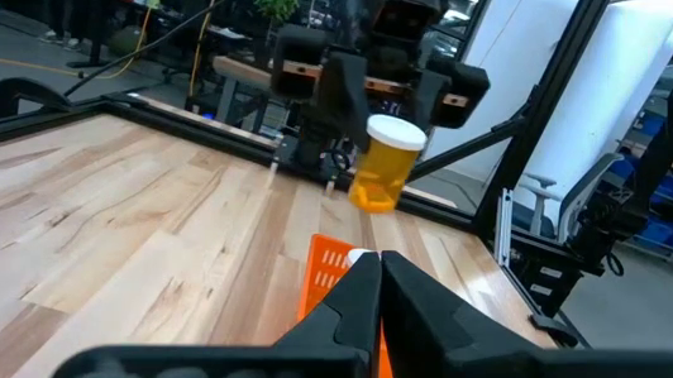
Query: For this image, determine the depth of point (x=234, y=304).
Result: Approx. 38.1 cm.
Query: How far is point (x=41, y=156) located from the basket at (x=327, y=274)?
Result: Approx. 39.5 cm.
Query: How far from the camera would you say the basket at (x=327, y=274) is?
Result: Approx. 42.8 cm.
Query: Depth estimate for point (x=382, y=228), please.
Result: Approx. 67.1 cm.
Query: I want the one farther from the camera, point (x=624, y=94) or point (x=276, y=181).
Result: Point (x=624, y=94).
